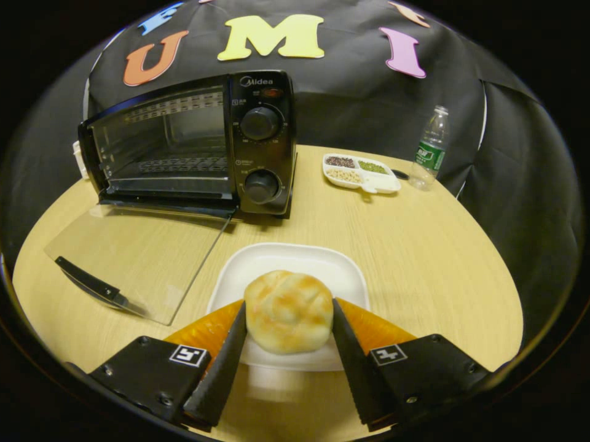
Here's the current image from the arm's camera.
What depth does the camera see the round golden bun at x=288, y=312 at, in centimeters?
11.8 centimeters.
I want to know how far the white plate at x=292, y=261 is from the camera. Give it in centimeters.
21.5 centimeters.
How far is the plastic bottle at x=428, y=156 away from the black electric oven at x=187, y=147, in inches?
21.0 inches.
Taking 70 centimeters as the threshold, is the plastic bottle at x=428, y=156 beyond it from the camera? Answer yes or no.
No.
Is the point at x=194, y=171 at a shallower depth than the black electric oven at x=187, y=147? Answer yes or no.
Yes.
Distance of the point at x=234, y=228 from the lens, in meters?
0.256 meters.
